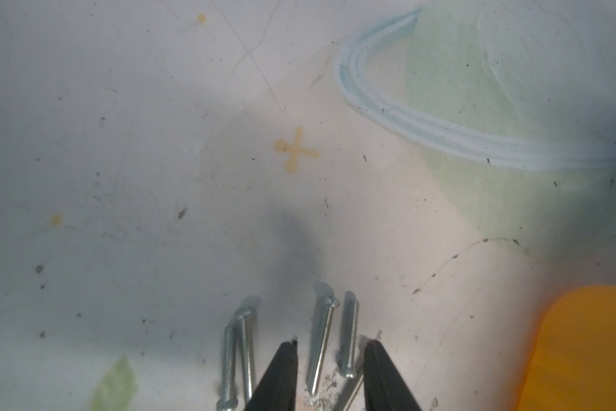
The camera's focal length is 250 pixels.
Taken left-right from the claw, the shallow yellow-orange plastic storage box near 614,357 is located 12.2cm right.
Along the tool axis, the shallow yellow-orange plastic storage box near 614,357 sits beyond the tool tip by 0.6cm.
In the eye-in-hand camera, the up/down gap between the gripper's aim and the shallow yellow-orange plastic storage box near 614,357 is 1.6cm down.
The along-axis distance from the fingertips to the thin silver-grey metal screw near 329,302 works out to 3.1cm.
